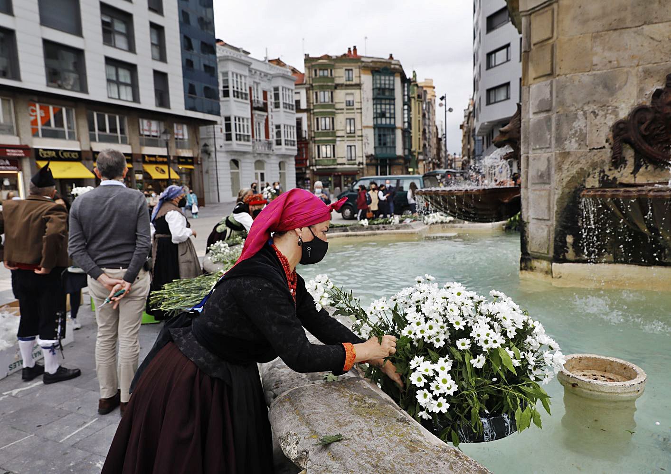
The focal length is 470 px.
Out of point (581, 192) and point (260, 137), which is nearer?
point (581, 192)

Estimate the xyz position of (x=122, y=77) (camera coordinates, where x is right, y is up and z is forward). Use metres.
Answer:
(-13.82, 10.40, 30.67)

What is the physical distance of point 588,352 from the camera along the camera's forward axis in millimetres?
3908

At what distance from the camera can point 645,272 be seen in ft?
18.9

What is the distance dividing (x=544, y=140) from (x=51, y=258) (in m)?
5.79

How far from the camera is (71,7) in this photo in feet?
88.2

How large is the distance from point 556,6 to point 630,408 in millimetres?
4978

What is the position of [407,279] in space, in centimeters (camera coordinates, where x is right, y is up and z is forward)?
(109, -64, 711)

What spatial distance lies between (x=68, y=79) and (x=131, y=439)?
30721 millimetres

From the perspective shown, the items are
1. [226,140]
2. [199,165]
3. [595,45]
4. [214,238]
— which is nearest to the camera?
[595,45]

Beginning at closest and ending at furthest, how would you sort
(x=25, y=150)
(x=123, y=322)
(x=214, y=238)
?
(x=123, y=322) → (x=214, y=238) → (x=25, y=150)

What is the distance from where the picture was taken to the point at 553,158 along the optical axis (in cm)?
604

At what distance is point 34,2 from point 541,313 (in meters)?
29.6

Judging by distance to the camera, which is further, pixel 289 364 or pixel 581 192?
pixel 581 192

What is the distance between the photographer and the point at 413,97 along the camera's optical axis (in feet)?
255

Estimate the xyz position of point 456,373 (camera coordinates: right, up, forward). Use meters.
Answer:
(0.55, -0.63, 2.17)

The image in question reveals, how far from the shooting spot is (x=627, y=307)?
16.9 feet

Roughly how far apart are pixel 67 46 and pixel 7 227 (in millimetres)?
27604

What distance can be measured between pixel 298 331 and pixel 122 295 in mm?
2291

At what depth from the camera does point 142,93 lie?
31609 millimetres

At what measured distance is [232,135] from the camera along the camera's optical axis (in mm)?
44781

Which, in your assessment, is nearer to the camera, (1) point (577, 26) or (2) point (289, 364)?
(2) point (289, 364)

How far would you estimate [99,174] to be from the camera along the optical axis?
12.5ft
